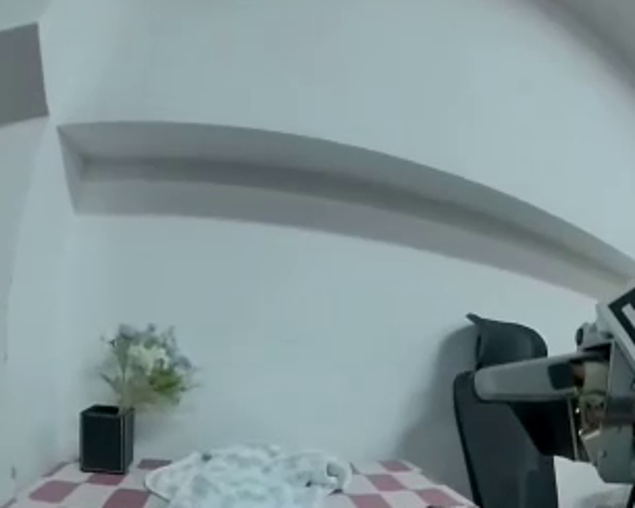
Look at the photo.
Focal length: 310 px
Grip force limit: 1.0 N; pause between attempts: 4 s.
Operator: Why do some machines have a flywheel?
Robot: A flywheel stores rotational energy, which helps keep the machine's speed steady.
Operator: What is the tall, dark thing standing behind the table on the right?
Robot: An office chair
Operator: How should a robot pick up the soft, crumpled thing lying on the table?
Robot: Pinch a raised fold gently and lift slowly so the checked table cover isn't dragged along.
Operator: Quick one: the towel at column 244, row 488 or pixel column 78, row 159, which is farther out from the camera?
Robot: As for pixel column 78, row 159 and the towel at column 244, row 488, the farther away is pixel column 78, row 159.
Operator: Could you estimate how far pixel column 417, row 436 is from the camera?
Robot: From the viewpoint of this photo, pixel column 417, row 436 is 74.3 centimeters away.
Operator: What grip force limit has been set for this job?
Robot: The grip force limit is 1.0 N.
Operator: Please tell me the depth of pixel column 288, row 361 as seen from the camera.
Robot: From where the picture was taken, pixel column 288, row 361 is about 72.0 centimeters away.
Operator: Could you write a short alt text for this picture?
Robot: A crumpled pale cloth lies on a red and white checked table near flowers in a dark container, with a chair and part of a robot on the right.
